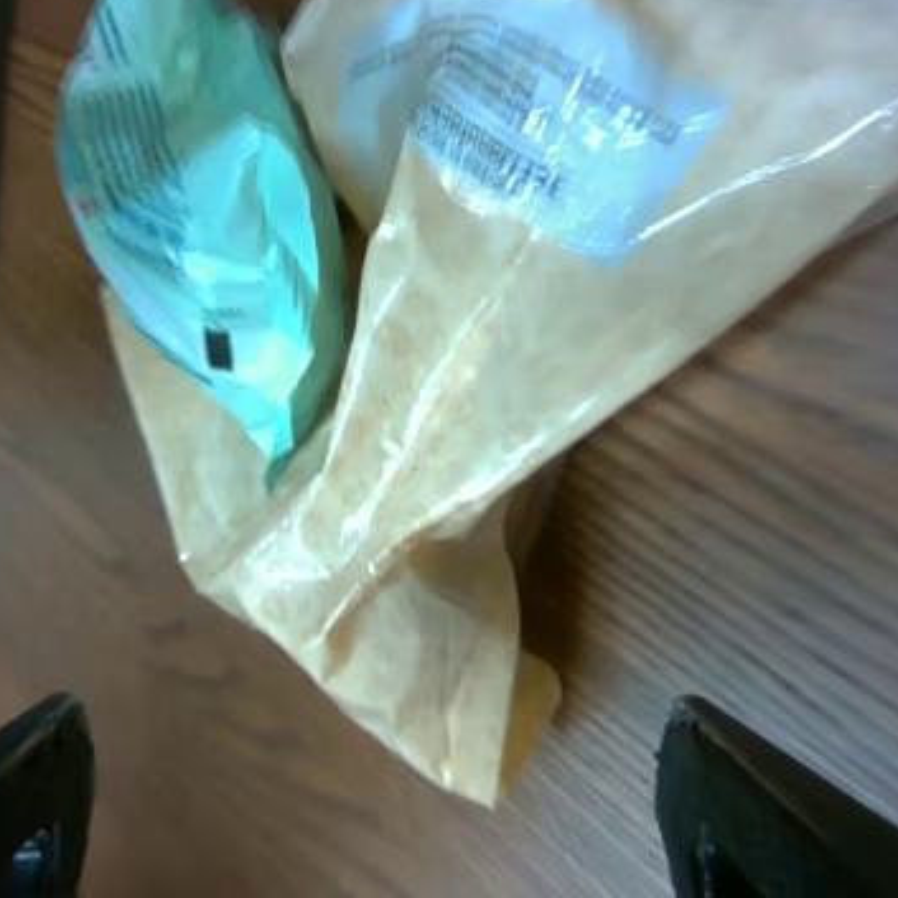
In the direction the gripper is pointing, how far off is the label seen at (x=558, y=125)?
roughly 6.2 cm

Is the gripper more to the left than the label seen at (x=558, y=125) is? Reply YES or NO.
YES

